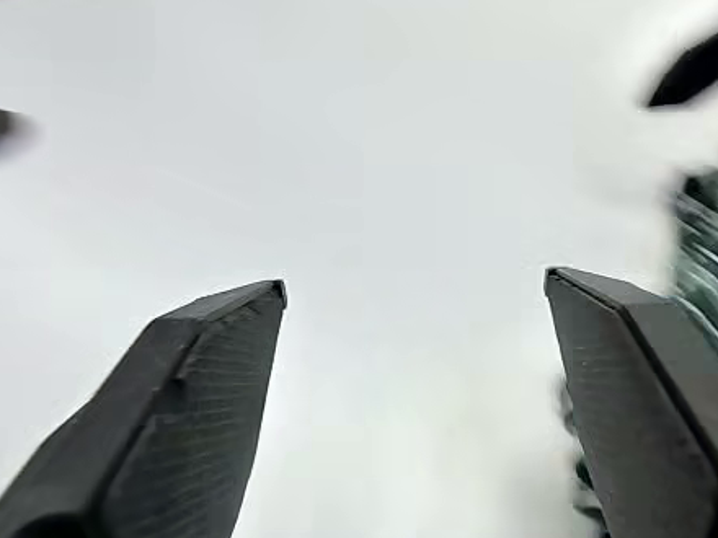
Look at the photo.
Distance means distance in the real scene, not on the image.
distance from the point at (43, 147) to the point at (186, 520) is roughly 0.297 m
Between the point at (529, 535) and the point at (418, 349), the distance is 0.080 m.
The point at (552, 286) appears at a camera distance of 0.098 m.
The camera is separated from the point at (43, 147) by 0.293 m.
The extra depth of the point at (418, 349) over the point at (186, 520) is 0.151 m.
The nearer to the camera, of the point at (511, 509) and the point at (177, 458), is the point at (177, 458).
